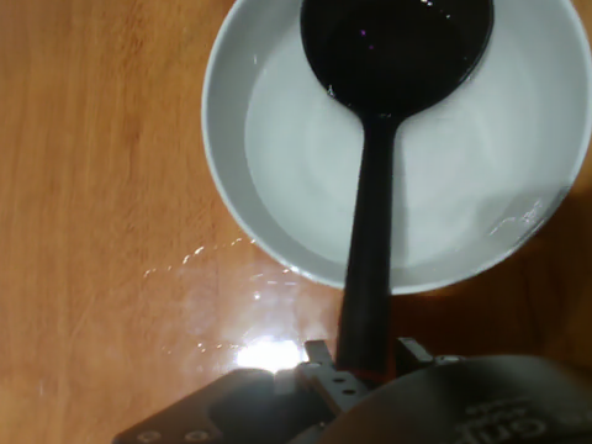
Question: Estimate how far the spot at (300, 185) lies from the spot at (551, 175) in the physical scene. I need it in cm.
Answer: Around 13 centimetres.

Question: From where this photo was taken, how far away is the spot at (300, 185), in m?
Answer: Around 0.33 metres.

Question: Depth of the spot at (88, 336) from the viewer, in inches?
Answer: Around 14 inches.

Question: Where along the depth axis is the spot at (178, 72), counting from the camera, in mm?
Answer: Around 366 millimetres.

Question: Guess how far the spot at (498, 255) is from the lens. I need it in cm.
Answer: Around 26 centimetres.

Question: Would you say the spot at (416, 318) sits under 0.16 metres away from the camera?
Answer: No.

